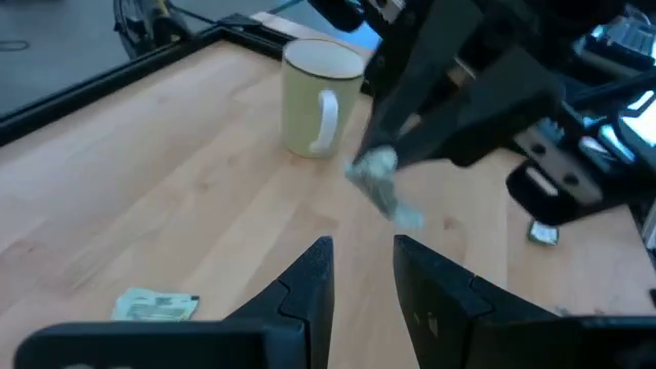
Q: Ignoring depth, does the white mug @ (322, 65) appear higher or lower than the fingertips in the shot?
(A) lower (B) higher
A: B
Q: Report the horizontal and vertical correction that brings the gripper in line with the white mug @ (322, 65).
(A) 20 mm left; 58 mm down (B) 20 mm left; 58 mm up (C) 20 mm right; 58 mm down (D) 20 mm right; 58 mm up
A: B
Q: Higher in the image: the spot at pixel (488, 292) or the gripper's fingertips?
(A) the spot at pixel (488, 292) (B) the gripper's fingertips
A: B
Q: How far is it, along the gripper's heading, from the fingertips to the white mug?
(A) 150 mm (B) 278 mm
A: B
